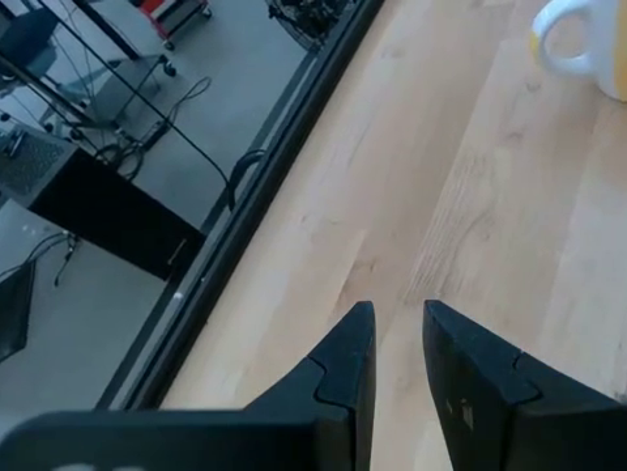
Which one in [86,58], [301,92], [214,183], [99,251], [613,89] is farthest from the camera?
[86,58]

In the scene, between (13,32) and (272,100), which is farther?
(13,32)

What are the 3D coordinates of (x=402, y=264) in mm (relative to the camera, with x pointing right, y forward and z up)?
(66, 306, -22)

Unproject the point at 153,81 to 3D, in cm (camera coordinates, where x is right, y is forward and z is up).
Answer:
(-105.8, 294.1, 102.4)

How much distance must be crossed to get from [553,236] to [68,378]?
2080 millimetres

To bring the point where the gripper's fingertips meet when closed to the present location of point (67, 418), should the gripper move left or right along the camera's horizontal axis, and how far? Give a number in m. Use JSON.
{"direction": "left", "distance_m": 0.042}

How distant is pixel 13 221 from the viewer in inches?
113.70

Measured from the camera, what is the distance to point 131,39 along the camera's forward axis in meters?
3.315

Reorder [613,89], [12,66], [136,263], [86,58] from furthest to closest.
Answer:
[86,58] → [12,66] → [136,263] → [613,89]

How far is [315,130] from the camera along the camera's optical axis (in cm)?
43.2

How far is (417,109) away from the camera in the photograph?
378 mm

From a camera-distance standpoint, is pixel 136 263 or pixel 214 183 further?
pixel 214 183

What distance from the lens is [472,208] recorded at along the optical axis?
11.84 inches

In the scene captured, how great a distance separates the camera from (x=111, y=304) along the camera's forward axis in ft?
6.467

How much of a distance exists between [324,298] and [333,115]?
20.0cm

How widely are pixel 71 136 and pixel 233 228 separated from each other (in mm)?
2928

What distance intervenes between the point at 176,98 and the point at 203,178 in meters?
0.836

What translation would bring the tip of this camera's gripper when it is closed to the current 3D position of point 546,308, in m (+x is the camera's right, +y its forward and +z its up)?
(0.120, 0.135, -0.024)

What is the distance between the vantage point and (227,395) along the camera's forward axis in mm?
324

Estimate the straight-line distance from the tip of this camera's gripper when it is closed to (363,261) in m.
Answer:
0.218

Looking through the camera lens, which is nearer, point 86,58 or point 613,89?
point 613,89

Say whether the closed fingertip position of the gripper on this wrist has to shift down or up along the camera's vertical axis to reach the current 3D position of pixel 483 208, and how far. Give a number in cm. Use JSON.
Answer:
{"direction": "up", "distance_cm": 4.0}

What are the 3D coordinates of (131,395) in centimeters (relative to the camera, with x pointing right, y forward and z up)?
(-14.3, 34.7, -12.7)

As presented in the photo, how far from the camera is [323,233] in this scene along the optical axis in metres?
0.358

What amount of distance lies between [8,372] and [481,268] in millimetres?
2448

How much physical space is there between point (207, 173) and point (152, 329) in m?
0.783

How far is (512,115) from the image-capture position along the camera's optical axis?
324 millimetres
